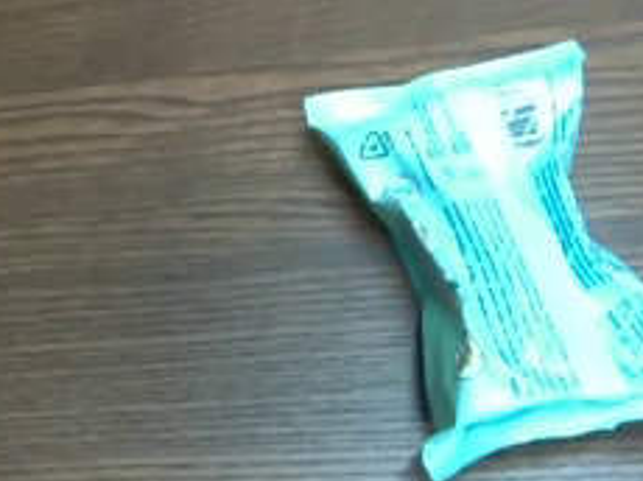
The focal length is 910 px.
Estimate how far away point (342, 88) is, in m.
0.317
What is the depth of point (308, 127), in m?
0.313
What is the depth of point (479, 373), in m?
0.235
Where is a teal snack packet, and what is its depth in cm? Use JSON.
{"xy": [563, 356], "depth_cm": 23.5}
